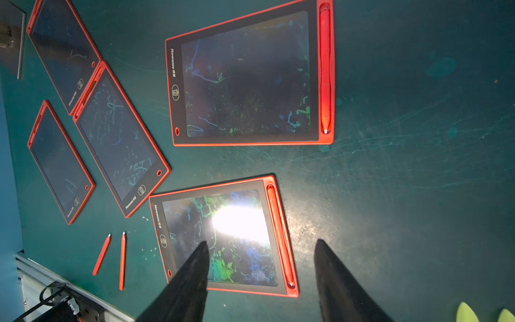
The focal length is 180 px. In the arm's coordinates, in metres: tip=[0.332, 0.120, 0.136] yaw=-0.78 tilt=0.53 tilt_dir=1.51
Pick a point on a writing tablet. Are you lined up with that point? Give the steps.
Writing tablet: pixel (231, 215)
Going straight down, the gripper lands at: (300, 192)
Gap right in the image ≈ -0.093 m
Gap up in the image ≈ -0.040 m
Image right, in the arm's axes = (cos(yaw), sin(yaw)) = (cos(-0.78), sin(-0.78)) = (0.711, -0.703)
Image up, in the arm's axes = (-sin(yaw), cos(yaw)) = (0.703, 0.711)
Move = gap right × image right + gap up × image up = -0.093 × (0.711, -0.703) + (-0.040) × (0.703, 0.711) = (-0.094, 0.037) m
Target = tip + move = (0.332, 0.120) + (-0.094, 0.037) = (0.238, 0.157) m
Length of the move = √((-0.094)² + 0.037²) = 0.101 m
Lined up (within 0.02 m)? 0.101 ≥ 0.02, so no
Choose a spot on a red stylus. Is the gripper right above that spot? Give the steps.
Red stylus: pixel (124, 240)
Going straight down, the gripper lands at: (300, 192)
Gap right in the image ≈ -0.322 m
Gap up in the image ≈ -0.121 m
Image right, in the arm's axes = (cos(yaw), sin(yaw)) = (cos(-0.78), sin(-0.78)) = (0.711, -0.703)
Image up, in the arm's axes = (-sin(yaw), cos(yaw)) = (0.703, 0.711)
Move = gap right × image right + gap up × image up = -0.322 × (0.711, -0.703) + (-0.121) × (0.703, 0.711) = (-0.314, 0.140) m
Target = tip + move = (0.332, 0.120) + (-0.314, 0.140) = (0.018, 0.260) m
Length of the move = √((-0.314)² + 0.140²) = 0.344 m
Lined up (within 0.02 m)? 0.344 ≥ 0.02, so no
